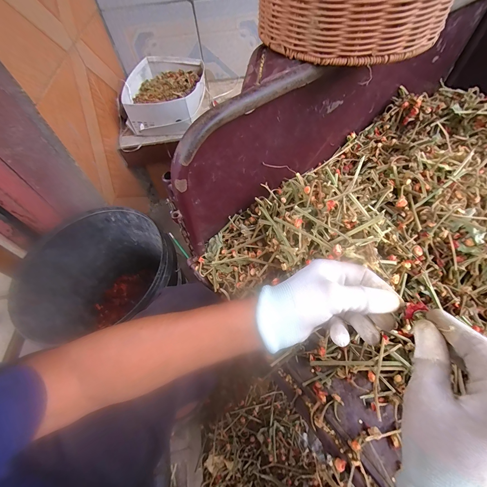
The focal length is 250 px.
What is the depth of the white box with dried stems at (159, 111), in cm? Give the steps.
Endpoints: (120, 95), (204, 95)
Actual size ≈ 29.2 cm
Size in the image = 204 − 120 = 84 px
Depth = focal length × actual size ÷ size in the image = 250 × 29.2 ÷ 84 = 86.9 cm
